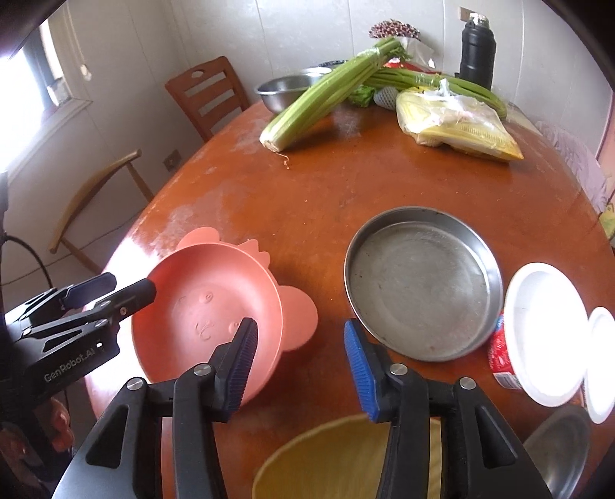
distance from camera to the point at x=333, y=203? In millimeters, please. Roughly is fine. Around 247 millimeters.
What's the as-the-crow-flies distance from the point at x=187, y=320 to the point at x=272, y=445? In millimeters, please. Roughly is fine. 128 millimeters or so.
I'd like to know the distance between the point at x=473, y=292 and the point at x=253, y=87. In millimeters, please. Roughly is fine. Close to 1276 millimeters.
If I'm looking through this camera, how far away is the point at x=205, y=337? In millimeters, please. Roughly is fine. Estimated at 179 millimeters.
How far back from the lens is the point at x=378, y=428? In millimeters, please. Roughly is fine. 114 millimeters or so.
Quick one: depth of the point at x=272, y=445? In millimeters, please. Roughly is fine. The depth is 129 millimeters.
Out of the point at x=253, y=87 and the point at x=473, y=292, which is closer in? the point at x=473, y=292
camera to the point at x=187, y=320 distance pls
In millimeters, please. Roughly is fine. Estimated at 190 millimeters.
